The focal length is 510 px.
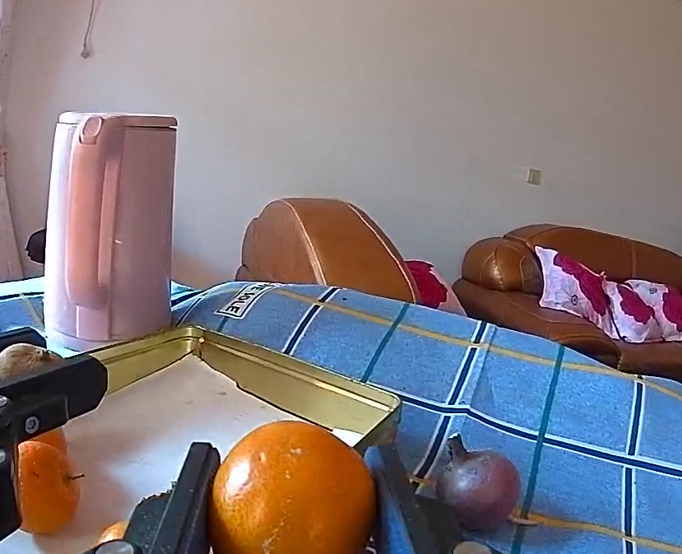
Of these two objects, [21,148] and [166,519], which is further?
[21,148]

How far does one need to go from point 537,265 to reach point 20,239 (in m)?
2.67

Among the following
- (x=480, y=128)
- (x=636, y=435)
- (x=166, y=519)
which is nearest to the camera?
(x=166, y=519)

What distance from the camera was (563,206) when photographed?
2906 millimetres

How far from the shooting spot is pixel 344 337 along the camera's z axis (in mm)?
455

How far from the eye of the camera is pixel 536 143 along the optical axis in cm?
279.7

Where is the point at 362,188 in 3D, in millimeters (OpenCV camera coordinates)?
(116, -463, 2635)

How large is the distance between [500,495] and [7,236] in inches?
95.73

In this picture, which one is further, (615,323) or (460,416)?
(615,323)

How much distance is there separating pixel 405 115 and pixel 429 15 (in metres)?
0.61

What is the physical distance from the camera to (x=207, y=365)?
0.41m

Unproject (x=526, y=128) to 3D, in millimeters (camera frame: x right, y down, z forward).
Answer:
(1100, -884, 2764)

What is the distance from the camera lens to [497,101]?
8.828 ft

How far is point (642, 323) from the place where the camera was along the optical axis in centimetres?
228.6

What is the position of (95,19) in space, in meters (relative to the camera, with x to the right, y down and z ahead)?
(-1.188, -1.344, 2.103)

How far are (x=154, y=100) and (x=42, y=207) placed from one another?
801 mm

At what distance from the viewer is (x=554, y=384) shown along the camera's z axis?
0.39 metres

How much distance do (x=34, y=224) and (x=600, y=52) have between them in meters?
3.54

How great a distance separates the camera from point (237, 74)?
7.743ft

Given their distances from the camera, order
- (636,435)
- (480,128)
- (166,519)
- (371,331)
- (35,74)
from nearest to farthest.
(166,519) → (636,435) → (371,331) → (35,74) → (480,128)

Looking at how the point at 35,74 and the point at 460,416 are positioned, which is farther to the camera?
the point at 35,74

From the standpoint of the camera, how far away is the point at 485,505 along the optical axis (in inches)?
10.07

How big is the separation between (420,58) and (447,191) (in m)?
0.75
